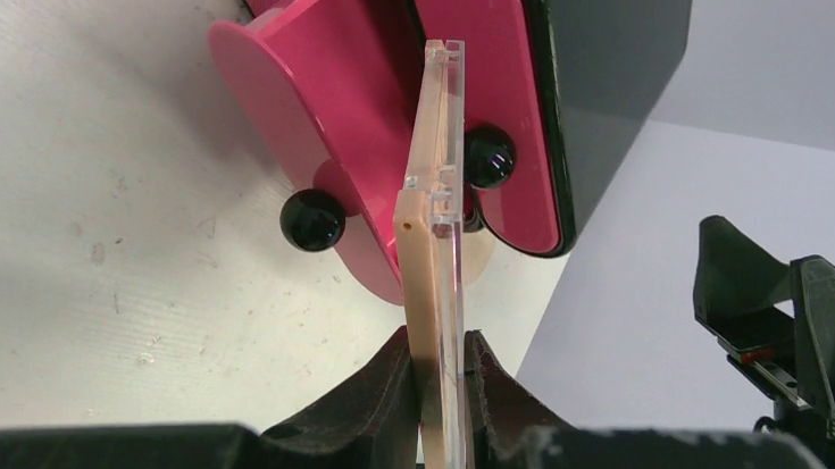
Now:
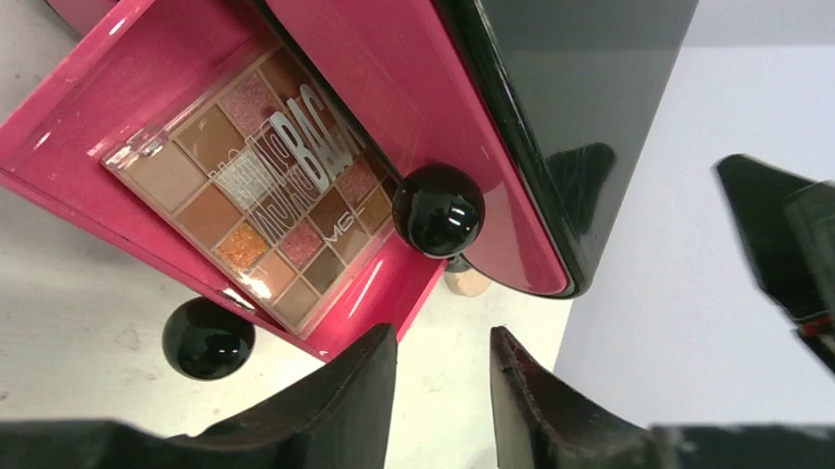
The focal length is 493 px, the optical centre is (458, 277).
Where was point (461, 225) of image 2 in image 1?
[499, 169]
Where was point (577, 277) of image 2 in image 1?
[567, 237]
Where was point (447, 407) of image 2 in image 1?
hidden
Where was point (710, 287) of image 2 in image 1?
[660, 332]
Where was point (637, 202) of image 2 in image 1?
[609, 248]
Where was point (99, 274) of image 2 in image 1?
[204, 169]
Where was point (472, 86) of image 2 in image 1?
[532, 73]
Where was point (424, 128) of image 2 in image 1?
[490, 99]
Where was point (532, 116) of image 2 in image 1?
[563, 101]
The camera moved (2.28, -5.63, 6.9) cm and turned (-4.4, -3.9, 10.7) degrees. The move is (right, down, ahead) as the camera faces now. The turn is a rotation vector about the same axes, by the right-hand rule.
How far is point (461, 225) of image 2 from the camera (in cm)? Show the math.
In image 1: (499, 169)
Lens distortion: small
With the camera's turn undone = (499, 169) rotated by (4.4, 3.9, -10.7) degrees = (509, 119)
Shift in y = 119 - 225 = -106 px
Pixels from centre = 119 - 277 = -158 px
Depth = (focal length * move down - pixels from centre * move ahead) / shift = (493 * (-5.63) - (-158) * 6.9) / (-106) = (-2775.59 - (-1090.2)) / (-106) = -1685.39 / (-106) = 15.9 cm
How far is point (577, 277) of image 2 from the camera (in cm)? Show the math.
In image 1: (567, 237)
Lens distortion: small
With the camera's turn undone = (567, 237) rotated by (4.4, 3.9, -10.7) degrees = (591, 174)
Shift in y = 174 - 277 = -103 px
Pixels from centre = 174 - 277 = -103 px
Depth = (focal length * move down - pixels from centre * move ahead) / shift = (493 * (-5.63) - (-103) * 6.9) / (-103) = (-2775.59 - (-710.7)) / (-103) = -2064.89 / (-103) = 20.0 cm
